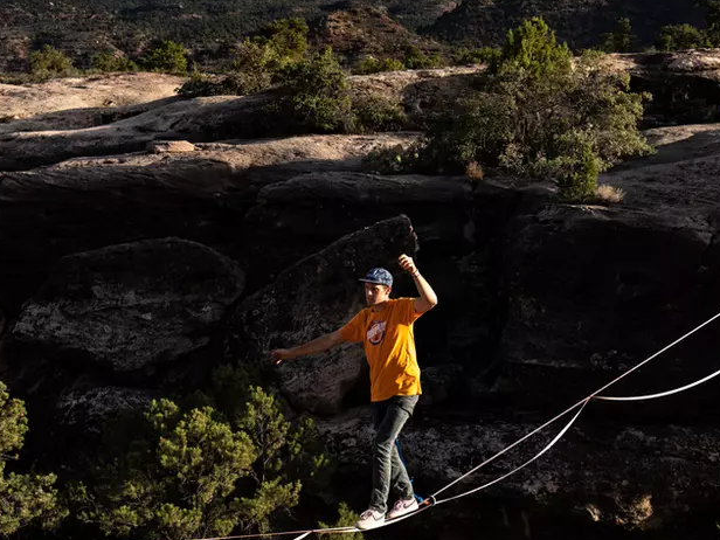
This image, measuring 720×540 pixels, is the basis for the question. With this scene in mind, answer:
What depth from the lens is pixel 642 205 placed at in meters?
16.5

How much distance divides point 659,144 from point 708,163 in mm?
3085

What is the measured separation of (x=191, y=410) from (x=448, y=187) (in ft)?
24.6

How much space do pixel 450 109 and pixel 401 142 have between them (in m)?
2.77

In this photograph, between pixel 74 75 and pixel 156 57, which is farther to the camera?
pixel 156 57

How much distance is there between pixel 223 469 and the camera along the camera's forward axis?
14.5 m

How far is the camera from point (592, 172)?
16915mm

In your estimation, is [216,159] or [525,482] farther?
[216,159]

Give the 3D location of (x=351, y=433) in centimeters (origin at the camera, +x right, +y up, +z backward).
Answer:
(-14, -290, -1650)

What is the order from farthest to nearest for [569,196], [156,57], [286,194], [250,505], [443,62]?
1. [156,57]
2. [443,62]
3. [286,194]
4. [569,196]
5. [250,505]

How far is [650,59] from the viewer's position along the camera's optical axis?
26785 millimetres

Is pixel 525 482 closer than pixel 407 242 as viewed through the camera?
Yes

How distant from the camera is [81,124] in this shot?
99.4 ft

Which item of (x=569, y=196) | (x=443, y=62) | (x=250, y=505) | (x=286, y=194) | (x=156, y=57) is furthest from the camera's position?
(x=156, y=57)

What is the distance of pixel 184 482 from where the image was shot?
572 inches

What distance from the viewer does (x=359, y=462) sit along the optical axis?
1597 cm

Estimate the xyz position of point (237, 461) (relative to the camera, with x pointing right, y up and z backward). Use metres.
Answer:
(-1.88, -2.96, -14.46)

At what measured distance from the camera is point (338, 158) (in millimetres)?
22517

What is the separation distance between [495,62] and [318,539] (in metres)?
14.2

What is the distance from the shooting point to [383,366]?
10.9m

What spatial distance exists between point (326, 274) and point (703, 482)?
7837 mm

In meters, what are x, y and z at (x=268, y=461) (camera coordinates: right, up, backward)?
(-1.47, -3.10, -15.12)

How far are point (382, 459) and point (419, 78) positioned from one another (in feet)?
60.2
